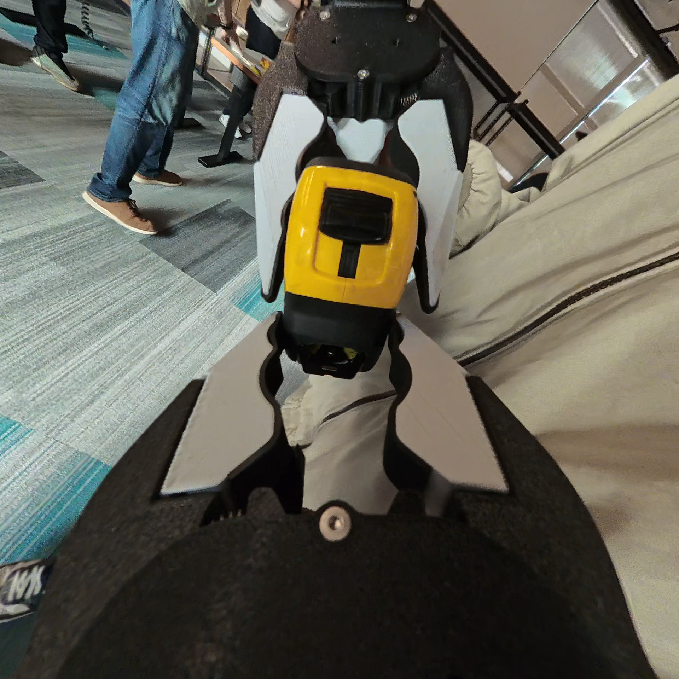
extra depth of the point at (x=30, y=173) over the point at (x=260, y=656) (m): 1.3
viewer distance to the point at (x=143, y=246) (m): 1.5
est. distance the point at (x=522, y=32) to the point at (x=30, y=173) (m): 4.3
the point at (x=429, y=73) / the point at (x=303, y=194) distance (m): 0.1
camera-nearest of the point at (x=429, y=73) and the point at (x=303, y=194): point at (x=303, y=194)
the point at (x=522, y=32) depth (from camera) (m): 2.9
